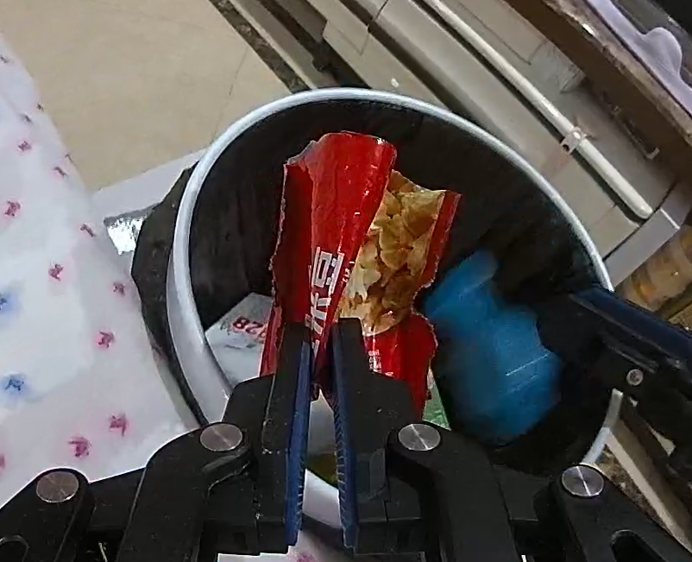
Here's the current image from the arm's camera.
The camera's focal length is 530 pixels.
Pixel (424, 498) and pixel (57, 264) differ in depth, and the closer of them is pixel (424, 498).
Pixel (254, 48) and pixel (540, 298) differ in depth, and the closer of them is pixel (540, 298).
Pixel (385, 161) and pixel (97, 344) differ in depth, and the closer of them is pixel (385, 161).
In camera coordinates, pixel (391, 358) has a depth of 14.0 cm.
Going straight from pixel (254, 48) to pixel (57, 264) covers 100.3 cm.
